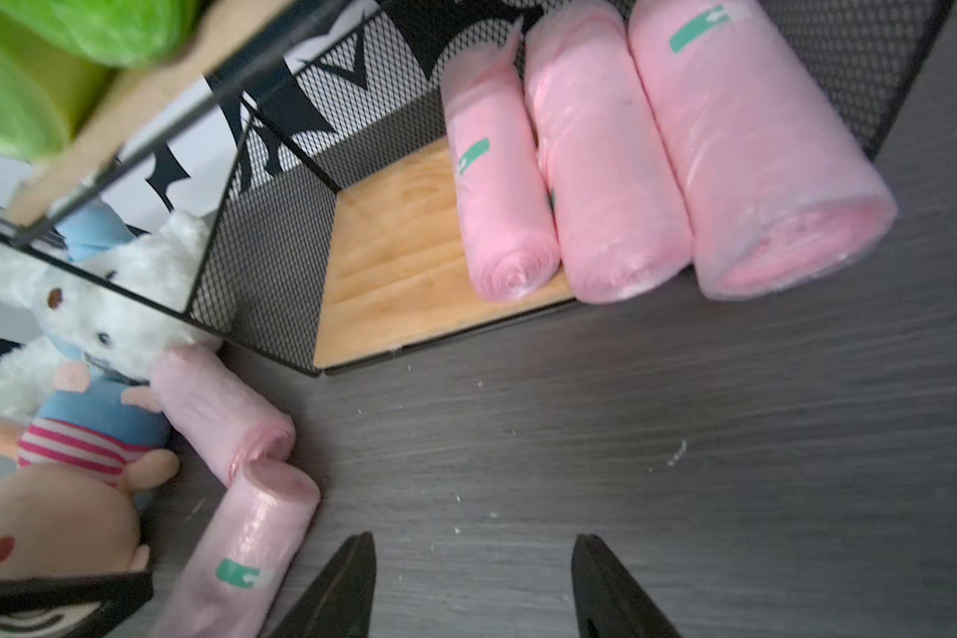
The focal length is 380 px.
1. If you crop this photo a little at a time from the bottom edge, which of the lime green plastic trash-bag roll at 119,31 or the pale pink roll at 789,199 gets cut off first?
the pale pink roll
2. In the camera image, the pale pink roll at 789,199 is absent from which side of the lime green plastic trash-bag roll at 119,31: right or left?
left
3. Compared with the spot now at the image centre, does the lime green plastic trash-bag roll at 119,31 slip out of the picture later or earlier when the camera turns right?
earlier
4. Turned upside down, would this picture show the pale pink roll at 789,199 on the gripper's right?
no
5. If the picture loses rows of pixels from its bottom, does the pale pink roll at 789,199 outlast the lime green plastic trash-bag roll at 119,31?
no
